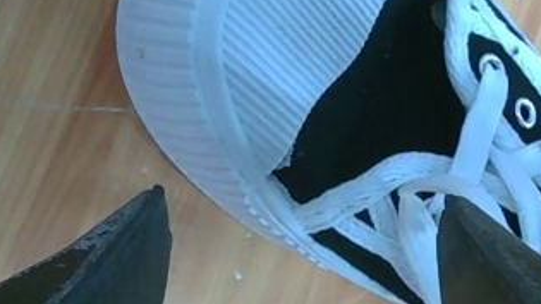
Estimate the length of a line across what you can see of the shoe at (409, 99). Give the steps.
Real size ~ 8.7 cm
Opposite edges: (283, 243), (496, 2)
Size in pixels = sqrt((496 - 283)**2 + (243 - 2)**2) = 322 px
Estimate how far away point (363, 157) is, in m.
0.178
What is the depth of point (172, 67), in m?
0.160
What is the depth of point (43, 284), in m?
0.094
